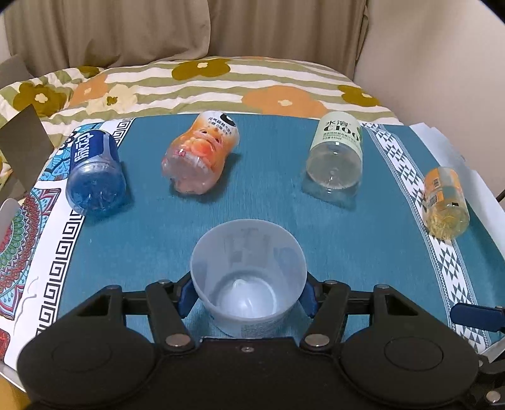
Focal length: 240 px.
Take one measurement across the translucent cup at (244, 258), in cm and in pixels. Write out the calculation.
Real size ≈ 6.3 cm
Edges: (228, 221), (272, 324)
Size in pixels = √((272 - 228)² + (324 - 221)²) = 112 px
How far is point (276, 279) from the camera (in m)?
0.17
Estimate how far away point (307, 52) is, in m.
1.17
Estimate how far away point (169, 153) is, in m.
0.21
